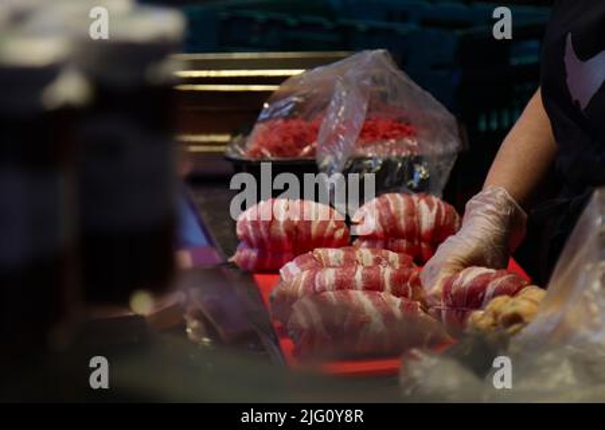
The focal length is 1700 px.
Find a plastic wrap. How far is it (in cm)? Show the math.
Pixel: (359, 125)
Edges: (262, 109), (459, 141)
Span in pixels = √((459 - 262)² + (141 - 109)²) = 200 px
Physical span ≈ 28.8 cm
Distance = focal length · physical span / span in pixels = 1700 · 28.8 / 200 = 244.8 cm
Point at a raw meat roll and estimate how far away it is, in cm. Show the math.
Pixel: (360, 325)
Edges: (288, 324), (441, 327)
Span in pixels = √((441 - 288)² + (327 - 324)²) = 153 px
Physical span ≈ 14.9 cm
Distance = focal length · physical span / span in pixels = 1700 · 14.9 / 153 = 165.6 cm
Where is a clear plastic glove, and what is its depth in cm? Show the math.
Pixel: (477, 239)
Edges: (425, 290), (515, 202)
Span in pixels = √((515 - 425)² + (290 - 202)²) = 126 px
Physical span ≈ 15.3 cm
Distance = focal length · physical span / span in pixels = 1700 · 15.3 / 126 = 206.4 cm
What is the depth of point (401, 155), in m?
2.41
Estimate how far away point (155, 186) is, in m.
1.35
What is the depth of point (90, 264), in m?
1.36
